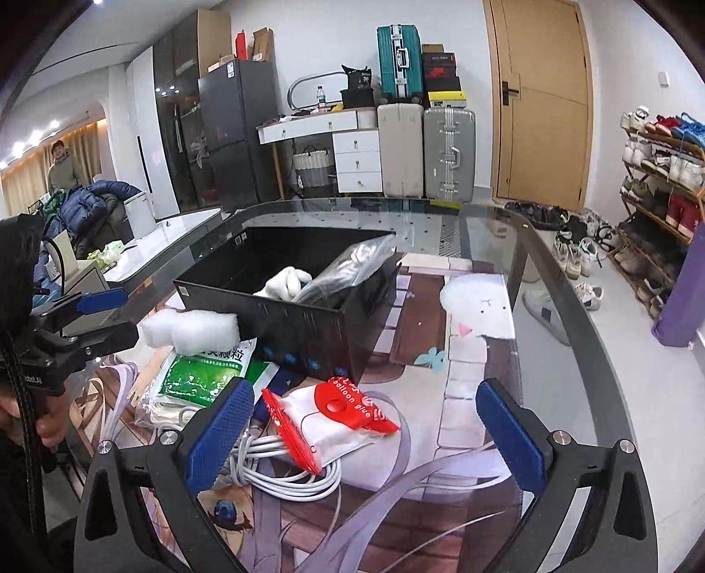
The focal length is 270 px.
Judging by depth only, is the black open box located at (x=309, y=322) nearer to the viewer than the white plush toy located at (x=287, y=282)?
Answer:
Yes
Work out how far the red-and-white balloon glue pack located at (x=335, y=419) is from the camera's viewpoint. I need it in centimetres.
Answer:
14.6 centimetres
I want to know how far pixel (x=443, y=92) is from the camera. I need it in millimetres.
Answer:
1343 millimetres
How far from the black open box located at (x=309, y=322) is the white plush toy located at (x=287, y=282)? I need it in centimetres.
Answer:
11.2 centimetres
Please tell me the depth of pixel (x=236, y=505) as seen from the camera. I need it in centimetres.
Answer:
12.2 centimetres
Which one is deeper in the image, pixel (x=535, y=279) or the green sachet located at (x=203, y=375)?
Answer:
Pixel (x=535, y=279)
